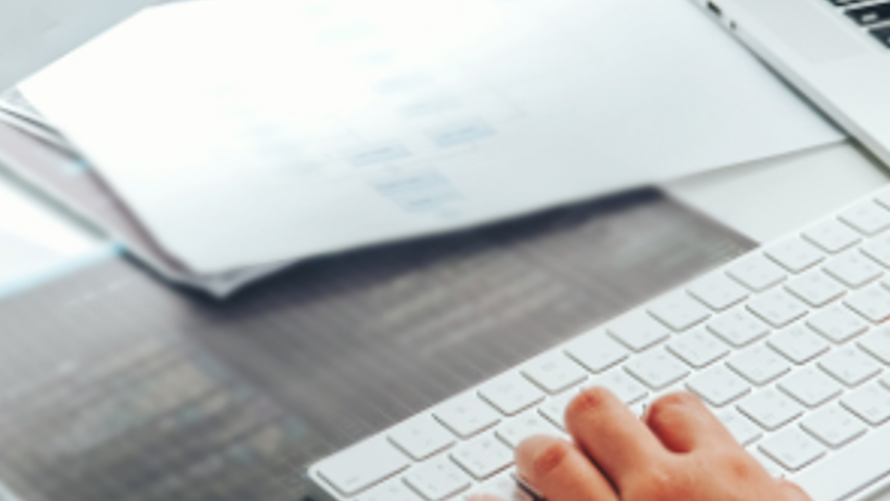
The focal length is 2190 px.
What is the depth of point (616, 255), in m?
0.706
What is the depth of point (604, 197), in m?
0.735
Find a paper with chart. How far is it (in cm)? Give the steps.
Pixel: (417, 98)
Opposite edges: (67, 134), (761, 67)
Size in the image = √((761 − 67)² + (134 − 67)²) = 697 px
Real size ≈ 25.1 cm
Depth = focal length × real size / size in the image = 2190 × 25.1 / 697 = 78.9 cm
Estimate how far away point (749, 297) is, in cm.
68.1
